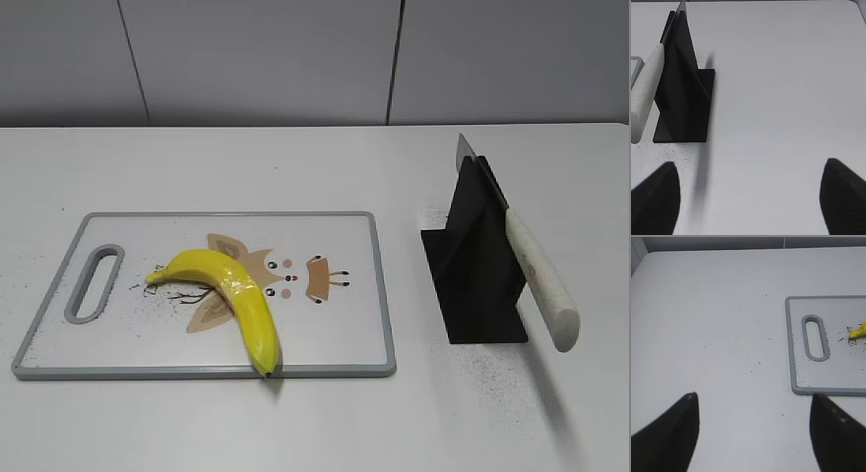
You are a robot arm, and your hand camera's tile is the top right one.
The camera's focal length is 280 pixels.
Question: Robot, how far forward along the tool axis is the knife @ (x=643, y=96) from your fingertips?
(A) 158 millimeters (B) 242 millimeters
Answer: A

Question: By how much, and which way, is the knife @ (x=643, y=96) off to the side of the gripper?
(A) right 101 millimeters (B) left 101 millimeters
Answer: B

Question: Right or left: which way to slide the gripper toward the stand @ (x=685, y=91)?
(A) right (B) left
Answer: B

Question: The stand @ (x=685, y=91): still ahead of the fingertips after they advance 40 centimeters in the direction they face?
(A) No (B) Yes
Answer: A

